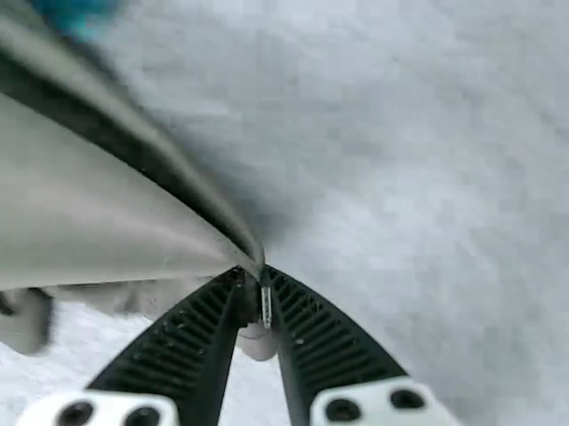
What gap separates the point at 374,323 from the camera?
0.821 ft

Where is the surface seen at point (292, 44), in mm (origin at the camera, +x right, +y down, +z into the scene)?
(9, -83, 205)

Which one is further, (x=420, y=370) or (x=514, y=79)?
(x=420, y=370)

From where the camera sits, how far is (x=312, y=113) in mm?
214

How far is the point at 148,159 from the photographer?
0.638 ft

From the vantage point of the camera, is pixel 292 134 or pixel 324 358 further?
pixel 292 134

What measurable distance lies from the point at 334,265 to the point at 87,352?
17.0 cm

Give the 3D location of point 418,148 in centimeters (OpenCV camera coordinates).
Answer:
(7.7, -3.3, 21.8)

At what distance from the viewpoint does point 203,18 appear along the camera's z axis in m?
0.202

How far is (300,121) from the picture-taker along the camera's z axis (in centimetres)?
21.5

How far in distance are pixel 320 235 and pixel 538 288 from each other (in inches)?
5.21

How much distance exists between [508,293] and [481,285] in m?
0.017

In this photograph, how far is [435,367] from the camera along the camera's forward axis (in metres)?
0.258

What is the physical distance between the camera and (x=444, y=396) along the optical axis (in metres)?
0.263

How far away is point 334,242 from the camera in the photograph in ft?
0.773

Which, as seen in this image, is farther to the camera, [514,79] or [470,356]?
[470,356]

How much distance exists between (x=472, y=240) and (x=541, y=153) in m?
0.058

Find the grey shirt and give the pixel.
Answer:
(88, 223)
